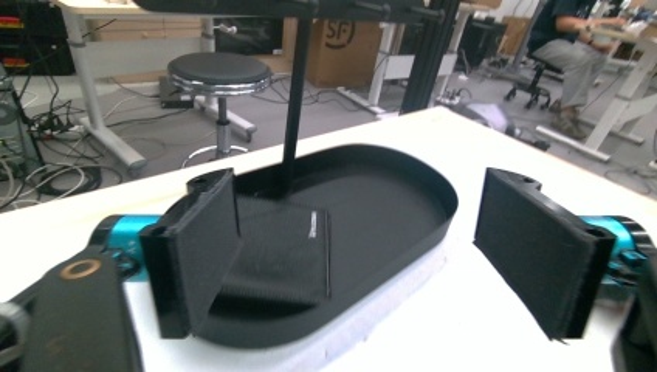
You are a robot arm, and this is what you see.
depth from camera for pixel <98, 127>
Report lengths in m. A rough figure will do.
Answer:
It's 1.50 metres away.
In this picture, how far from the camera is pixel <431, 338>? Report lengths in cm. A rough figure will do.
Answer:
Looks like 24 centimetres.
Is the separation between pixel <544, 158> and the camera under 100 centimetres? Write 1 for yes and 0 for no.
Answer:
1
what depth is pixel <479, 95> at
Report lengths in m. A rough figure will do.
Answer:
About 3.06 metres from the camera.
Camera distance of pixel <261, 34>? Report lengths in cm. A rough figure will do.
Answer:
The depth is 270 centimetres.
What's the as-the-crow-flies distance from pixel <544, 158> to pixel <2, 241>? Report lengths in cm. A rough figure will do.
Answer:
My estimate is 66 centimetres.
